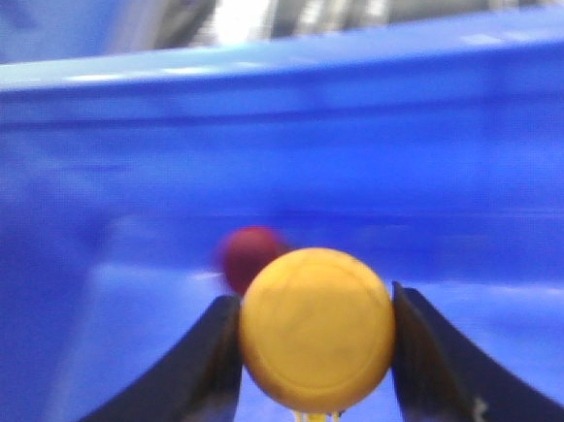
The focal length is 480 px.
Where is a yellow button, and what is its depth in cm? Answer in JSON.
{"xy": [317, 319], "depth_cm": 10.6}
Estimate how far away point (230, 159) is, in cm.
25.6
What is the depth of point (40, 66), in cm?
21.8
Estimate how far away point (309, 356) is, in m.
0.103
